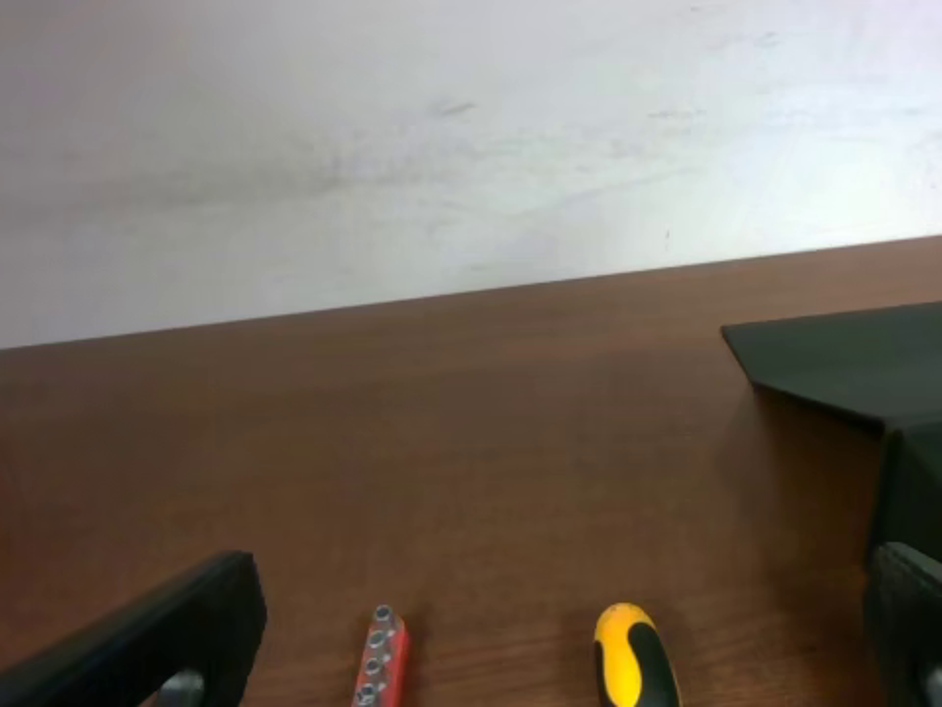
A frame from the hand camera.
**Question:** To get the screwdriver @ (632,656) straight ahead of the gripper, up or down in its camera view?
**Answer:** down

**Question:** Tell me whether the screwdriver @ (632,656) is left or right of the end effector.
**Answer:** right

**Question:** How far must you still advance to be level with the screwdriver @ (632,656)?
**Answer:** 9.5 centimeters

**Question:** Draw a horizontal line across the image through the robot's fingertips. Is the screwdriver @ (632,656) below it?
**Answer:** yes

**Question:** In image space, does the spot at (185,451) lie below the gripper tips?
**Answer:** no

